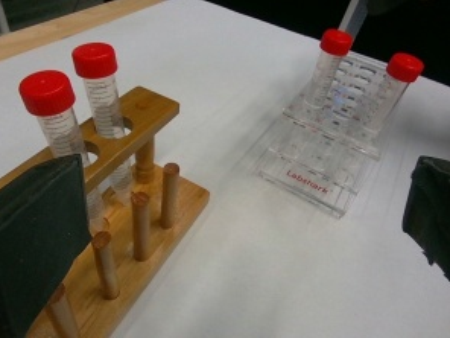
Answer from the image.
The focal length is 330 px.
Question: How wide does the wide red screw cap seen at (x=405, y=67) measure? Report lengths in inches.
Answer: 0.8 inches.

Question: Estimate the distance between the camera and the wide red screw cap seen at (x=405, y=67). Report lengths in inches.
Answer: 8.5 inches.

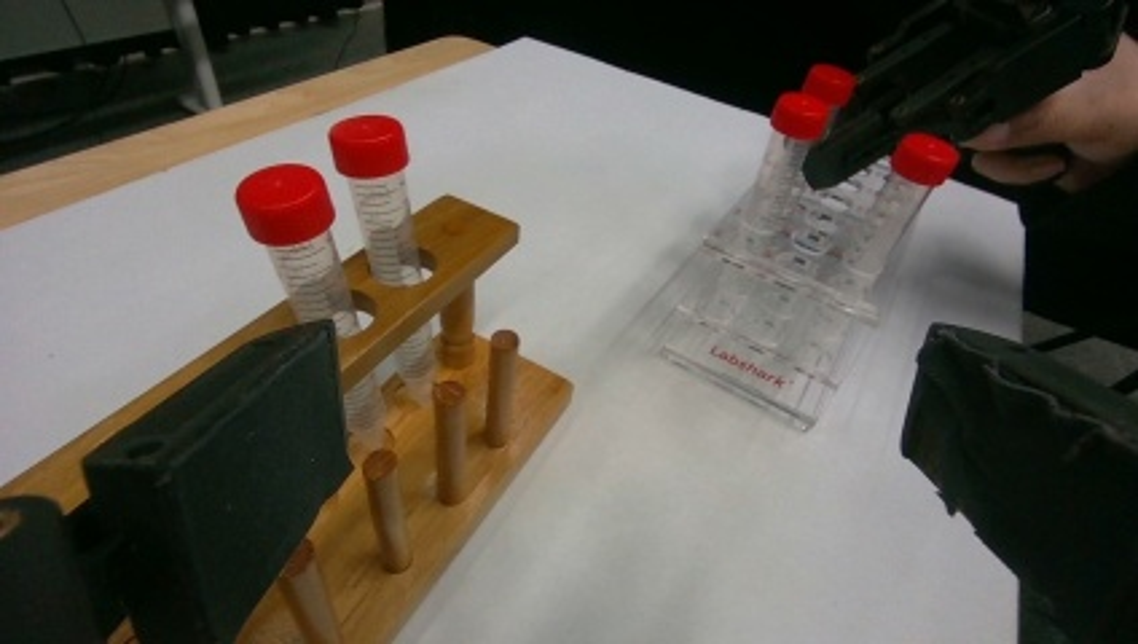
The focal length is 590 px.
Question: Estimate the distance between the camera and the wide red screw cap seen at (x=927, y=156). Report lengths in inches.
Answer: 8.3 inches.

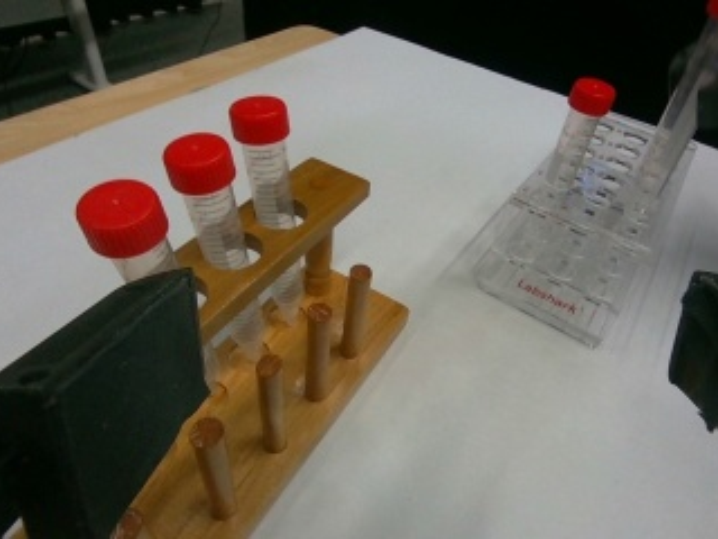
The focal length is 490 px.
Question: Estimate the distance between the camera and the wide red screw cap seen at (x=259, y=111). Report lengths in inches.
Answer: 6.8 inches.

